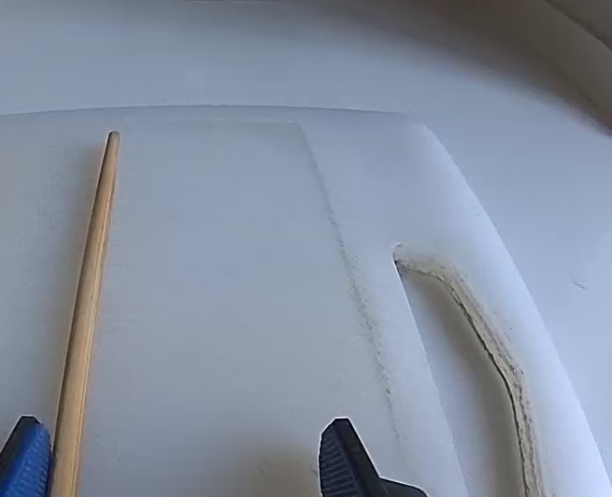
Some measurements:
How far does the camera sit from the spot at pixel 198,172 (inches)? 7.9 inches.
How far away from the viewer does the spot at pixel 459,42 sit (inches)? About 14.6 inches from the camera.
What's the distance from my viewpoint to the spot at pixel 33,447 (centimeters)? Close to 9.7 centimeters.
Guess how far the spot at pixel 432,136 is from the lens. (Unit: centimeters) Maybe 24.4 centimeters.
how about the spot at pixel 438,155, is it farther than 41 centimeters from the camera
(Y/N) N.
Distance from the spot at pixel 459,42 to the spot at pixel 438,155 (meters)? Close to 0.179 meters.
